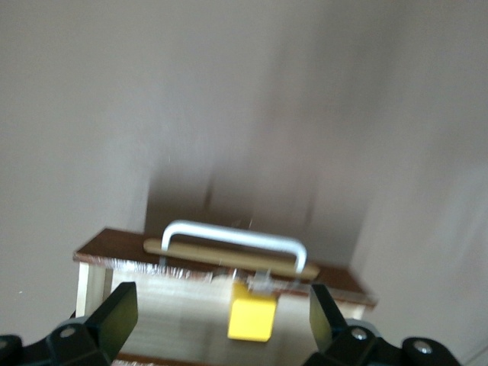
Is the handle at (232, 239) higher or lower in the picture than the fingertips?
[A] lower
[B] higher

[B] higher

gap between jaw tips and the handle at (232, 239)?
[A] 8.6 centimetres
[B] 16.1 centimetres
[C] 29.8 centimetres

[B] 16.1 centimetres

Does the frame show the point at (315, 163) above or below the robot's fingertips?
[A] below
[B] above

[B] above

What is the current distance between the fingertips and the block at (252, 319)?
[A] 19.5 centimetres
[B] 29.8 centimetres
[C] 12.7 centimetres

[A] 19.5 centimetres

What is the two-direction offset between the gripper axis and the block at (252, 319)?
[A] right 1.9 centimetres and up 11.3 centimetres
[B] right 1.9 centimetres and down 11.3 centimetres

[B] right 1.9 centimetres and down 11.3 centimetres

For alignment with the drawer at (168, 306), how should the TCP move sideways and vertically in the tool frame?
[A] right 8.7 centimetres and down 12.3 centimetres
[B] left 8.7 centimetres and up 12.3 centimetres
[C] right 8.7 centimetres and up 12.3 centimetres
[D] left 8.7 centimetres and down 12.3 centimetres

[D] left 8.7 centimetres and down 12.3 centimetres

